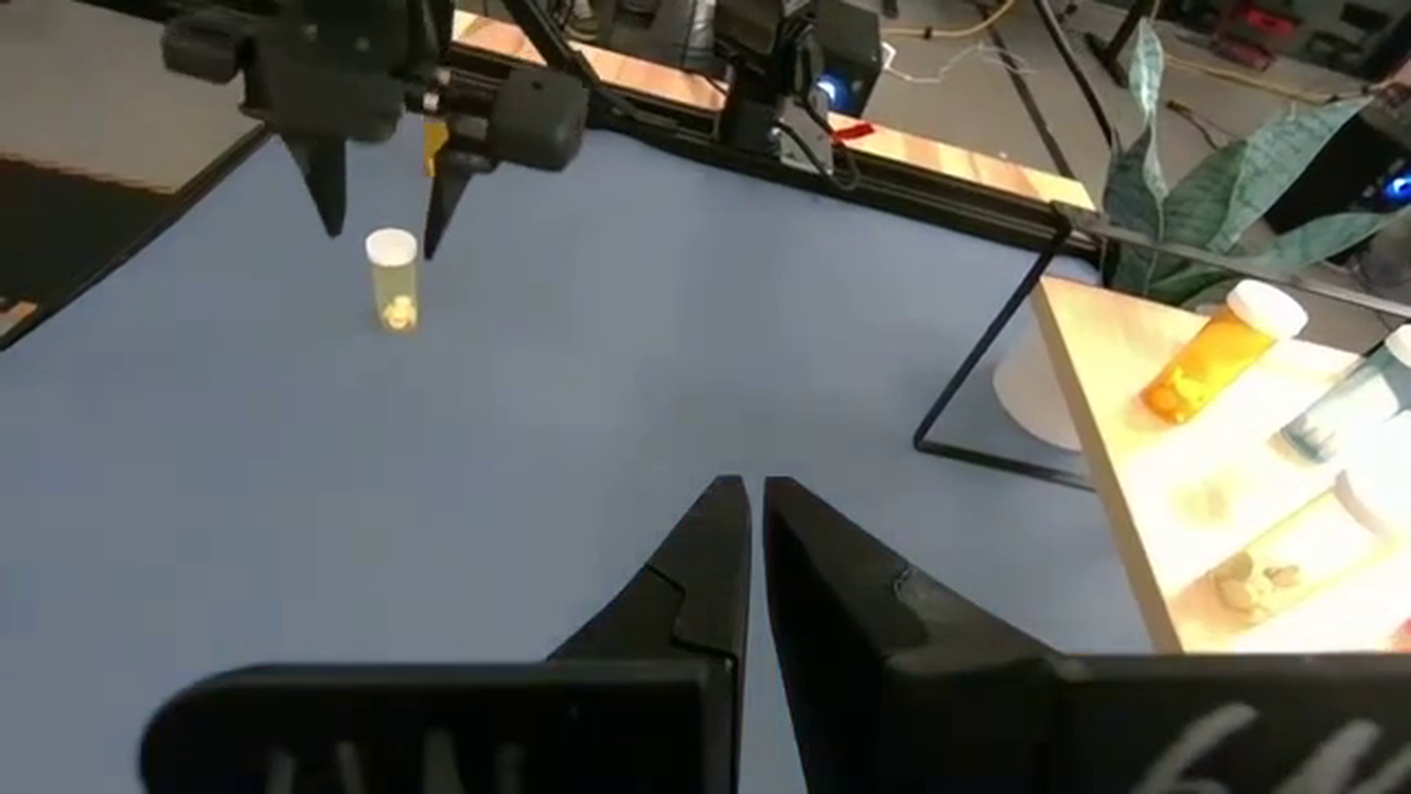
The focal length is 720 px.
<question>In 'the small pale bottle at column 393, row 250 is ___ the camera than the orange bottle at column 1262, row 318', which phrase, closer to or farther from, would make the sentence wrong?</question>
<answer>closer to</answer>
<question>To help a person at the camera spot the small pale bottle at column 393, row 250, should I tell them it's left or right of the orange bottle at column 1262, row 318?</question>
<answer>left</answer>
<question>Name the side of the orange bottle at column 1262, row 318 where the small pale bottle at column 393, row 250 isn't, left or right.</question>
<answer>right</answer>
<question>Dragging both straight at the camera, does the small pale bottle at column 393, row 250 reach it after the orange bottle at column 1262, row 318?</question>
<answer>yes</answer>
